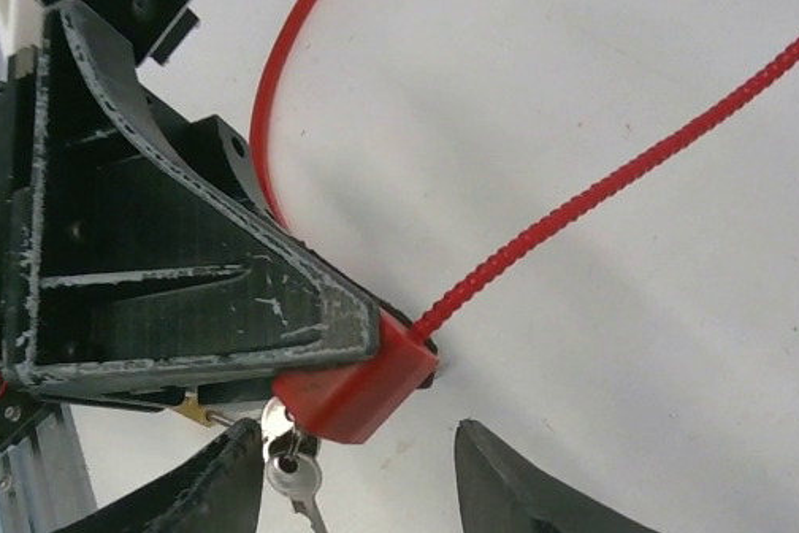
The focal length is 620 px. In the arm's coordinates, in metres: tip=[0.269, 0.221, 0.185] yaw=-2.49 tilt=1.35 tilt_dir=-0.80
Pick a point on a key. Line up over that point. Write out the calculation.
Key: pixel (297, 486)
Going straight down, the gripper lands at: (359, 432)
Error right in the picture ~ -0.017 m
Error up in the picture ~ -0.011 m
Picture right, in the arm's axes = (cos(yaw), sin(yaw)) = (cos(-2.49), sin(-2.49)) = (-0.795, -0.606)
Picture up, in the arm's axes = (-sin(yaw), cos(yaw)) = (0.606, -0.795)
Move = error right * picture right + error up * picture up = -0.017 * (-0.795, -0.606) + (-0.011) * (0.606, -0.795) = (0.007, 0.019) m
New position = tip + move = (0.269, 0.221) + (0.007, 0.019) = (0.276, 0.240) m
Distance to move = sqrt(0.007**2 + 0.019**2) = 0.02025 m
Already lined up (within 0.02 m)? 0.02025 >= 0.02, so no
